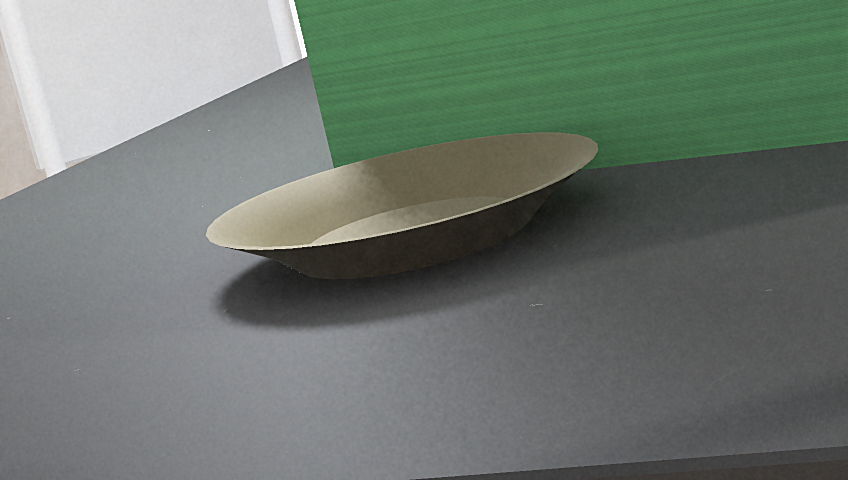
The distance from the camera to the plate at x=405, y=203 is 57.0cm.
Along the camera's viewing axis, the point at x=206, y=140 is 91.9cm out.
The depth at the point at x=471, y=200 is 55.3cm.
